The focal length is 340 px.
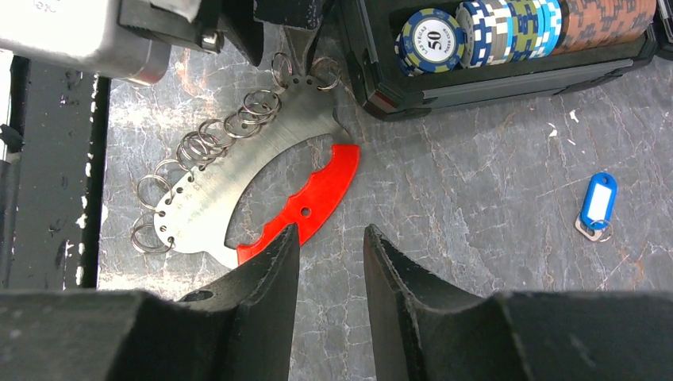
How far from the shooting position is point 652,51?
23.3 cm

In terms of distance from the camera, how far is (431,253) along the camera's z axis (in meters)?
0.250

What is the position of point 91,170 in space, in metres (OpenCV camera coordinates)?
(-0.157, -0.014, 0.219)

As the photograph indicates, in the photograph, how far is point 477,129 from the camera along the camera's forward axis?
264 mm

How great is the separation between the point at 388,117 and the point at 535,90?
0.112 meters

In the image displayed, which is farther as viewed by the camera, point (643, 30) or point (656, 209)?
point (656, 209)

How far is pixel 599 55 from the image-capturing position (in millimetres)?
226

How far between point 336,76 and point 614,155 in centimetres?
24.0

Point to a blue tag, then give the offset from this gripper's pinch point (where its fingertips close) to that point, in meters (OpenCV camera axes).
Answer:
(597,202), offset (0.210, -0.008, 0.120)

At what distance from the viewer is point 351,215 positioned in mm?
243

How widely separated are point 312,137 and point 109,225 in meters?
0.144

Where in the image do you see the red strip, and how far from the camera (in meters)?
(309,198), 0.236 meters

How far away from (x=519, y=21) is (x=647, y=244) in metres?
0.223

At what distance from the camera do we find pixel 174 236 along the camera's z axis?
0.223 meters

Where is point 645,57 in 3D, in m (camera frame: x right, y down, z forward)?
(0.211, -0.091, 0.231)

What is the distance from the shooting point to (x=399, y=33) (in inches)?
8.33

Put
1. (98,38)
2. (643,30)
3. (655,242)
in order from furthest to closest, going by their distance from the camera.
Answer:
(655,242) > (643,30) > (98,38)

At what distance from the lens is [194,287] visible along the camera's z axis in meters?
0.223
